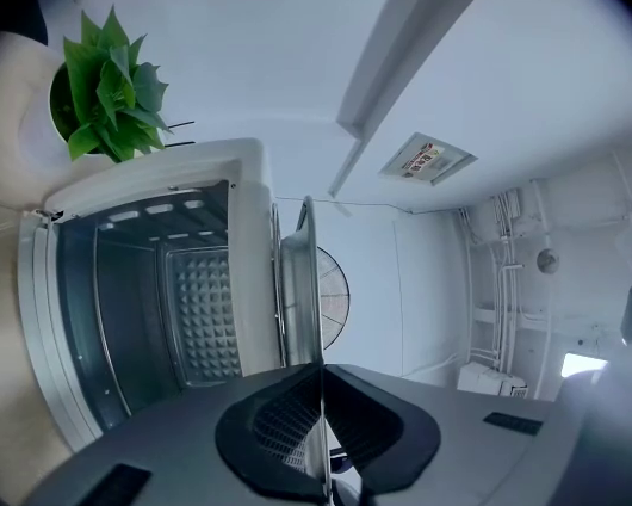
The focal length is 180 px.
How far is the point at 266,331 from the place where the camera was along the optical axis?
0.109 metres

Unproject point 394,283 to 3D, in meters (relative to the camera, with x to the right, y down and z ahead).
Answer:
(0.760, 0.288, 1.636)

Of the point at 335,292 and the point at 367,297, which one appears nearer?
the point at 335,292

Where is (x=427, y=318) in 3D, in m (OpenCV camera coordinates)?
(1.186, 0.675, 1.633)

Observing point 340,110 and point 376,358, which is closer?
point 340,110

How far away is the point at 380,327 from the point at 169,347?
163.8 centimetres

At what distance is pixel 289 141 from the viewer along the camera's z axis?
0.950 meters

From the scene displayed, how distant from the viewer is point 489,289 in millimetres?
1552

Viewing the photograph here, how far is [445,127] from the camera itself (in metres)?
0.702

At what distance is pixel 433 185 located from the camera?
132.7 centimetres

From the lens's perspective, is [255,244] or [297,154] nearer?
[255,244]

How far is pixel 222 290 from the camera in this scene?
0.310 metres

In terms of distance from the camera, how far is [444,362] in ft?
5.095

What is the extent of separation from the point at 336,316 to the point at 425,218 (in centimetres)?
153.7

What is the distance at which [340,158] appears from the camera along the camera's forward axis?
110.9cm

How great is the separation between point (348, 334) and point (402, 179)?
1.373 metres

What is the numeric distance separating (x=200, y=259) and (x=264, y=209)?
241 mm

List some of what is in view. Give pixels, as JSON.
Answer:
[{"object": "tray", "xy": [301, 277]}]
